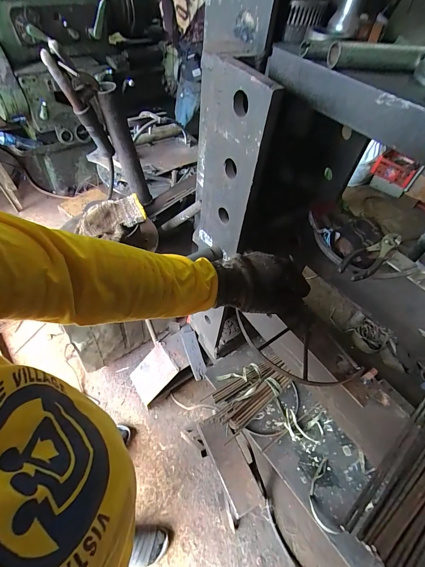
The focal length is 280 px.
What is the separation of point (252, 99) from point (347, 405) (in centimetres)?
51.2

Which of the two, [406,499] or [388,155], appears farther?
[388,155]

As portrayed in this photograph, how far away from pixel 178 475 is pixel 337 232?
108.9cm

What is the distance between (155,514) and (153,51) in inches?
103.69

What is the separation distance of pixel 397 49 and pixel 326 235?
0.967ft

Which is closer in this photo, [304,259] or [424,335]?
[424,335]

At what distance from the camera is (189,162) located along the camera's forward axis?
102.0 centimetres

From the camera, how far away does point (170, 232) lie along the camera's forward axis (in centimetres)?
91.6

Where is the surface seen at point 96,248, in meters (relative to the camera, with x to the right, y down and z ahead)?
(-0.127, -0.038, 0.312)

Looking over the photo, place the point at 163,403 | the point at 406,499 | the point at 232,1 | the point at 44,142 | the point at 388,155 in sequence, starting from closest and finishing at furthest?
the point at 406,499 → the point at 232,1 → the point at 163,403 → the point at 44,142 → the point at 388,155

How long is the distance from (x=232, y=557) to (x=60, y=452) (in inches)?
43.47

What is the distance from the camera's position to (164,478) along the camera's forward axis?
1.110 m

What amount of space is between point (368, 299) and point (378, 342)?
962 mm

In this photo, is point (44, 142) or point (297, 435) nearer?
point (297, 435)

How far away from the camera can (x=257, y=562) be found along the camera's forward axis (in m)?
0.982

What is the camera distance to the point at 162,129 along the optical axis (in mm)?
1071

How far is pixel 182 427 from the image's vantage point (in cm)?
122.1

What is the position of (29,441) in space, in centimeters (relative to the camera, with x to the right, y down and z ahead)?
(-15.4, 13.3, 23.9)

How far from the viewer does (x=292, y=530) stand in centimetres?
103.8

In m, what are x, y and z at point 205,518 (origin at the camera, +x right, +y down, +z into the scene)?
(-0.027, 0.863, 1.044)

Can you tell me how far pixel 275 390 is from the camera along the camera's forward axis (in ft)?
3.117

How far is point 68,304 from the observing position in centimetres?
29.6

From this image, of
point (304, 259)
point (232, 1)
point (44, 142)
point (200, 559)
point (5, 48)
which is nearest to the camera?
point (232, 1)
